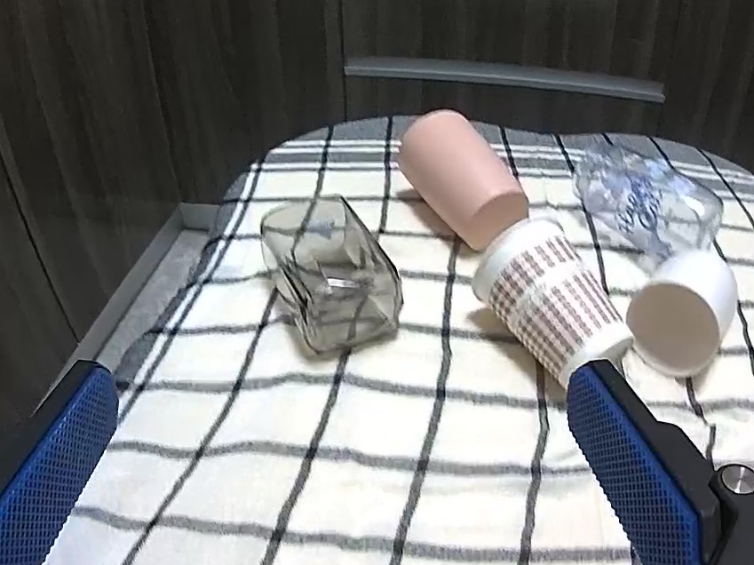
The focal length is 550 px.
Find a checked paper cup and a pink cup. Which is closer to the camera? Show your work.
Checked paper cup: at (553, 301), depth ≈ 29.2 cm
Pink cup: at (460, 177), depth ≈ 40.4 cm
Comparison: 29.2 < 40.4
Answer: checked paper cup
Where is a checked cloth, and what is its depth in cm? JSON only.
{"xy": [349, 497], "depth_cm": 24.9}
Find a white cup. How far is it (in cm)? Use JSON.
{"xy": [682, 314], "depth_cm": 27.9}
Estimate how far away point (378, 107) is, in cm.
99.1
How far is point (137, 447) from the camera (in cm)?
26.6
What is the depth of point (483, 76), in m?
0.914
